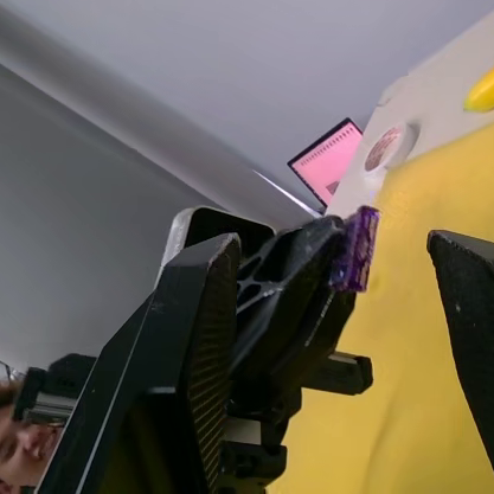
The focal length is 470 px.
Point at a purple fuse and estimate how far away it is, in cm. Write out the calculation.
Pixel: (350, 269)
Opposite edges: (346, 291), (362, 206)
Span in pixels = √((362 - 346)² + (291 - 206)²) = 86 px
Real span ≈ 2.1 cm
Distance from the camera = focal length × real span / span in pixels = 470 × 2.1 / 86 = 11.5 cm
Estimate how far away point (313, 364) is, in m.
0.125
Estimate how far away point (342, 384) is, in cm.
17.8
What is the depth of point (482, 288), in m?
0.078
